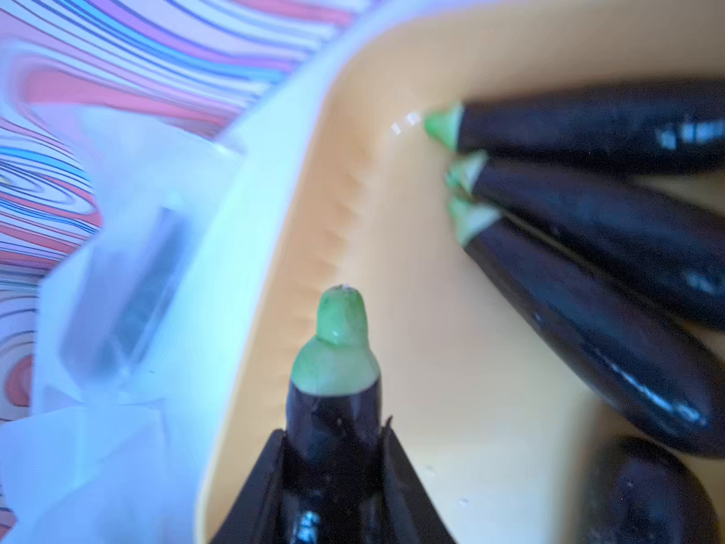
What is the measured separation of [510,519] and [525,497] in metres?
0.01

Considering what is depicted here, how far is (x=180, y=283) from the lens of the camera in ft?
1.15

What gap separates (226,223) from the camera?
13.12 inches

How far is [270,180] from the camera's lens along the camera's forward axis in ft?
1.03

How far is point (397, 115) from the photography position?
24.2 cm

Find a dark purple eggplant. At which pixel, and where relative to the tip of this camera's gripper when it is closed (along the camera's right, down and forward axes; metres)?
(332, 405), offset (0.001, -0.019, -0.019)

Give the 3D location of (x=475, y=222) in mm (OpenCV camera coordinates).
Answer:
(67, -28, 193)

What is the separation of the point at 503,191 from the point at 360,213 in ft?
0.35

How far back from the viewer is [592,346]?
15.1 centimetres

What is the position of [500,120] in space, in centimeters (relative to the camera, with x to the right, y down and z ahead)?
(8.3, -8.6, 19.3)

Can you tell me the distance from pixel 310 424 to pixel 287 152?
28.7cm

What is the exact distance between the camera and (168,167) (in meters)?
0.35

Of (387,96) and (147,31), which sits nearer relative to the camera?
(387,96)

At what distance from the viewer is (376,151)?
9.87 inches

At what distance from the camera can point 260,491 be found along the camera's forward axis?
2.64 inches

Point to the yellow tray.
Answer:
(433, 329)

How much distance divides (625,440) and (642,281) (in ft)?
0.23

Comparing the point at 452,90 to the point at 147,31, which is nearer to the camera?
the point at 452,90

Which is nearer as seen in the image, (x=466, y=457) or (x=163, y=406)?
(x=466, y=457)
